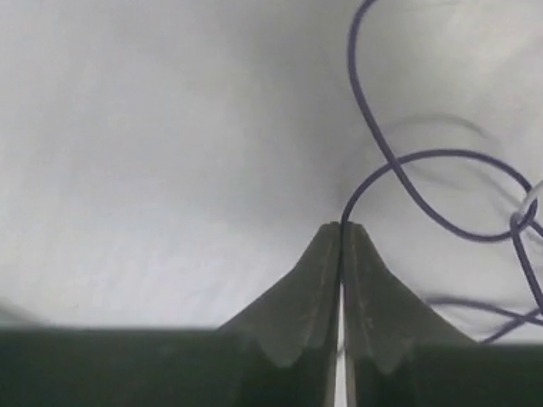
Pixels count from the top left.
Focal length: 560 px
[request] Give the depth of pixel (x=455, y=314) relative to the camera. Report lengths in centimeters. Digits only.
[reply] 17.2
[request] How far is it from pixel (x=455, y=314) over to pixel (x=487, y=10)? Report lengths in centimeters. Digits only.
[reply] 9.2
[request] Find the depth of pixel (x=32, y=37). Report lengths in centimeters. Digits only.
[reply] 14.4
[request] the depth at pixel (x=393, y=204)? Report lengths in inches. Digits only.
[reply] 6.2
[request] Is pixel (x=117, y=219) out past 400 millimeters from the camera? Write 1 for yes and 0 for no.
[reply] 0
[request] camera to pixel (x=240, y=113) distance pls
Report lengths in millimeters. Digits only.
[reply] 148
